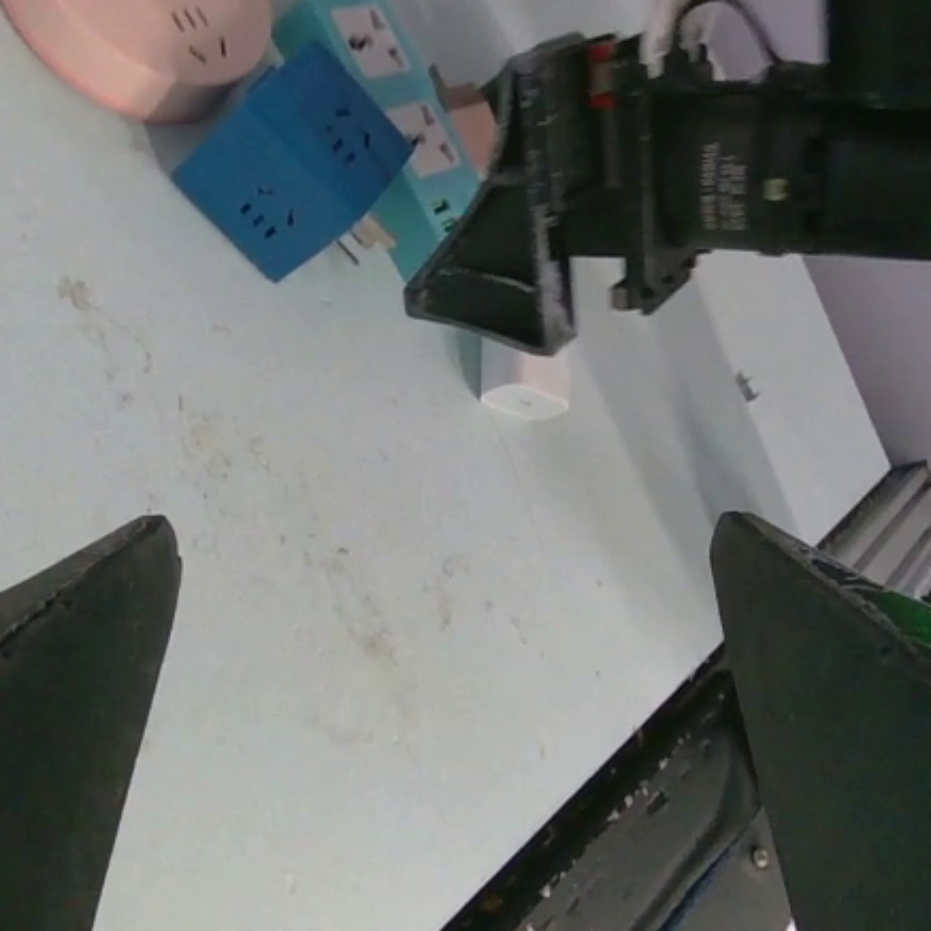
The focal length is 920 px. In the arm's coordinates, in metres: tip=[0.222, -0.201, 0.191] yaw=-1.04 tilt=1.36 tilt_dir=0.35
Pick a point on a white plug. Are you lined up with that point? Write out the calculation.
White plug: pixel (529, 388)
Going straight down, the gripper lands at: (52, 664)
Gap right in the picture ≈ 0.185 m
Gap up in the picture ≈ 0.142 m
Picture right, in the arm's axes = (cos(yaw), sin(yaw)) = (cos(-1.04), sin(-1.04)) = (0.506, -0.862)
Picture up, in the arm's axes = (-sin(yaw), cos(yaw)) = (0.862, 0.506)
Move = gap right × picture right + gap up × picture up = 0.185 × (0.506, -0.862) + 0.142 × (0.862, 0.506) = (0.216, -0.088) m
Target = tip + move = (0.222, -0.201) + (0.216, -0.088) = (0.438, -0.289) m
Distance to move = √(0.216² + (-0.088)²) = 0.233 m
Lined up (within 0.02 m)? 0.233 ≥ 0.02, so no
